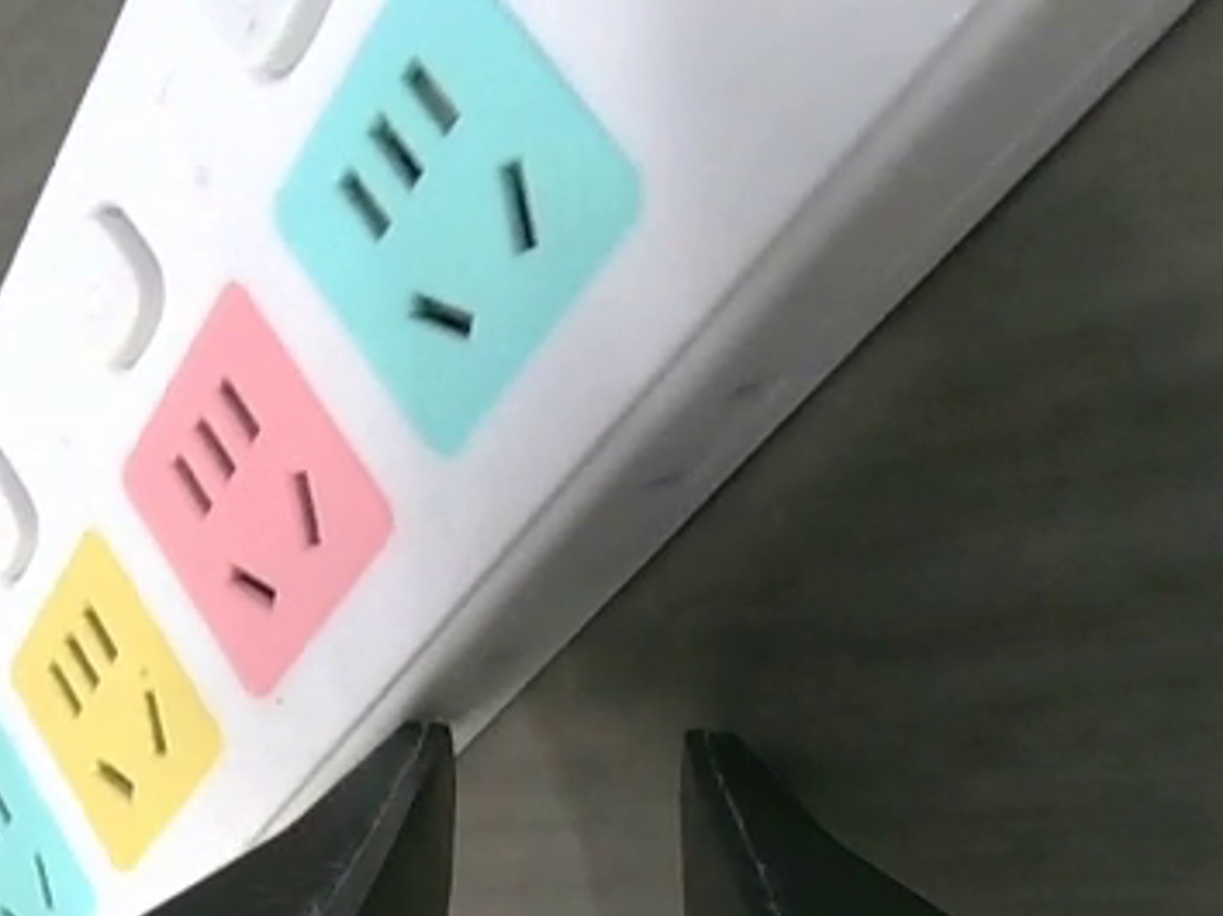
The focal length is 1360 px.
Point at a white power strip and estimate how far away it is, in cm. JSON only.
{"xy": [530, 122], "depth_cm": 11.4}
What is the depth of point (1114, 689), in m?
0.123
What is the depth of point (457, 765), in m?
0.177
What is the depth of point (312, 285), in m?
0.133
